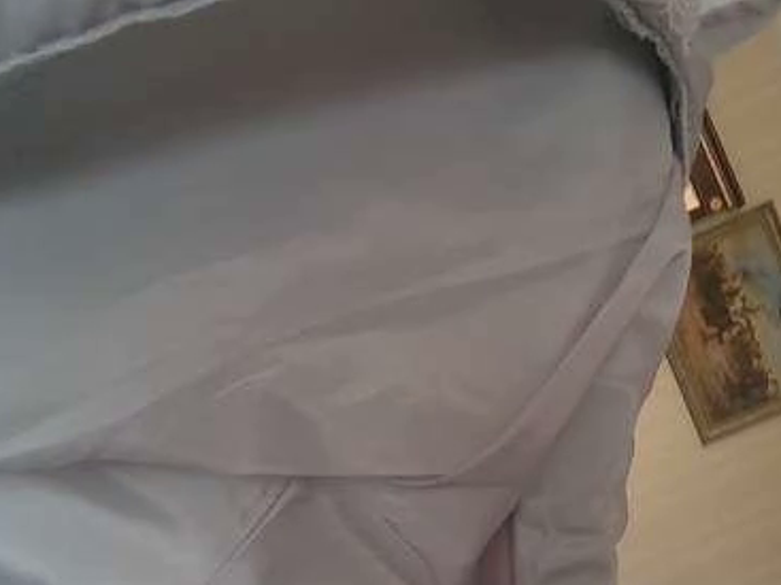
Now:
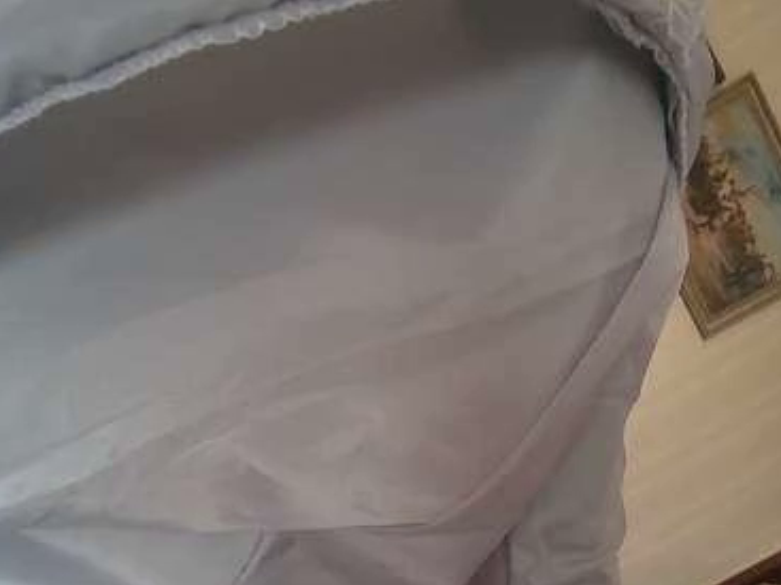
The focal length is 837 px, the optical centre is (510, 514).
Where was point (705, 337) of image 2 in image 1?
[705, 443]
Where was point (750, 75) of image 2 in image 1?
[768, 203]
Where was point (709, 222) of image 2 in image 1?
[719, 334]
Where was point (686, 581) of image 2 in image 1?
out of view
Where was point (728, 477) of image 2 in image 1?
[716, 583]
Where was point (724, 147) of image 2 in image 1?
[738, 267]
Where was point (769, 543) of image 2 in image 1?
out of view
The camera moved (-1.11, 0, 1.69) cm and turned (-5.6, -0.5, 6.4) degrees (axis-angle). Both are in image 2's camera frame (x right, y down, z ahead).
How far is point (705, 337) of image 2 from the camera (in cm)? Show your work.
Same point in image 1: (705, 443)
Lens distortion: small
Without the rotation = (705, 443) rotated by (5.6, 0.5, -6.4) degrees = (702, 337)
Shift in x = 702 - 705 = -3 px, too small to triangulate
Estimated depth ≈ 343.7 cm
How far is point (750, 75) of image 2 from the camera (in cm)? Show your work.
Same point in image 1: (768, 203)
Lens distortion: small
Without the rotation = (768, 203) rotated by (5.6, 0.5, -6.4) degrees = (745, 76)
Shift in x = 745 - 750 = -5 px, too small to triangulate
Estimated depth ≈ 318.3 cm
